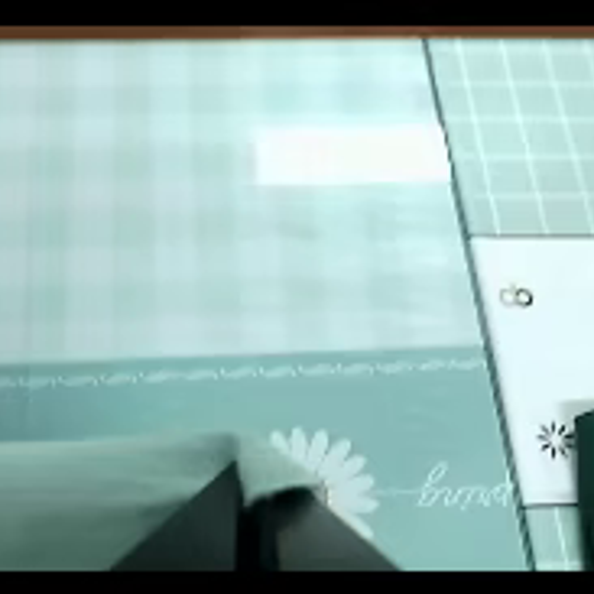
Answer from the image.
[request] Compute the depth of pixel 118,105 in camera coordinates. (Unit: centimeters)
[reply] 78.2 centimeters
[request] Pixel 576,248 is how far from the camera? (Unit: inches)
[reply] 29.7 inches
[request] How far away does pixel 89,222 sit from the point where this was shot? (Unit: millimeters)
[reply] 711 millimeters
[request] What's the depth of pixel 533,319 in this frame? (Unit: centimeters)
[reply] 71.0 centimeters
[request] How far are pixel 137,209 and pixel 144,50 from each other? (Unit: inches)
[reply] 8.2 inches
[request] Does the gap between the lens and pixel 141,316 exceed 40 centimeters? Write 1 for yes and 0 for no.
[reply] 1
